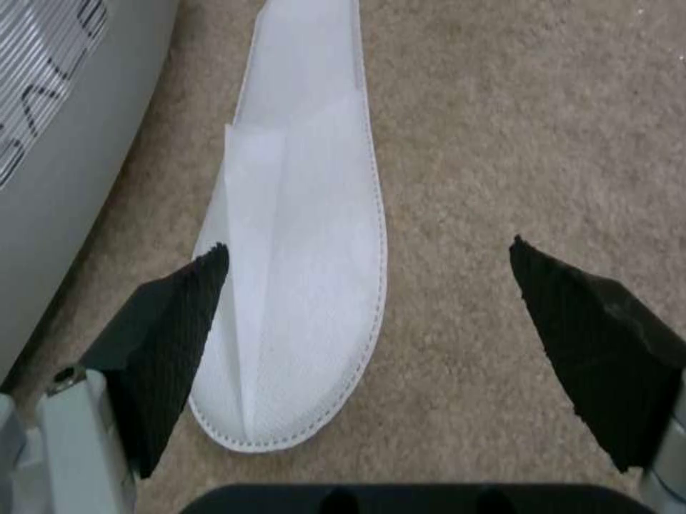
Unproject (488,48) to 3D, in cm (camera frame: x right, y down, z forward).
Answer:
(9.0, -9.8, 21.8)

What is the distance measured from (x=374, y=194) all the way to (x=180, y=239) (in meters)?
0.122

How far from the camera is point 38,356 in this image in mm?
206

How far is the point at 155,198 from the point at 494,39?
0.773 feet

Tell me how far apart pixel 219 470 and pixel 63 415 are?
4.04 inches

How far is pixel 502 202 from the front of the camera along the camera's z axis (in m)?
0.174

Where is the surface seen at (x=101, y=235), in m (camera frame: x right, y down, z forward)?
(-0.163, -0.011, 0.234)

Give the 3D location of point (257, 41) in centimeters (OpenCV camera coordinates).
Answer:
(-6.7, -12.5, 26.8)

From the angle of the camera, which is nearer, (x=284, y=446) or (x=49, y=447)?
(x=49, y=447)

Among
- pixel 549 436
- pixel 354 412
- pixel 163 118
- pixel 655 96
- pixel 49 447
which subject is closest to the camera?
pixel 49 447

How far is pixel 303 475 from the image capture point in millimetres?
144

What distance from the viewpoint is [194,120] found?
0.854ft

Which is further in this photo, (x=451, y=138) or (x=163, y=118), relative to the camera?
(x=163, y=118)

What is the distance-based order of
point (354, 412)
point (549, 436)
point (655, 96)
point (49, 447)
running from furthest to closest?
point (655, 96) → point (354, 412) → point (549, 436) → point (49, 447)

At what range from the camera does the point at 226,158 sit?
0.191 metres

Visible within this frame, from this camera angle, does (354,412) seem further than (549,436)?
Yes

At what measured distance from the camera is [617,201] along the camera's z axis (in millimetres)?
159

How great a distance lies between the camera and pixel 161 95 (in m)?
0.284

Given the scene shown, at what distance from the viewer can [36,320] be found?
0.580 ft

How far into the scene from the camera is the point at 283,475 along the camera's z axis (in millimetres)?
146

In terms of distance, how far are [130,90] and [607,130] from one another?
0.267 m

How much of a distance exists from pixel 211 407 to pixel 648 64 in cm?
25.6

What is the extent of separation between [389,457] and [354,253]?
0.230 feet
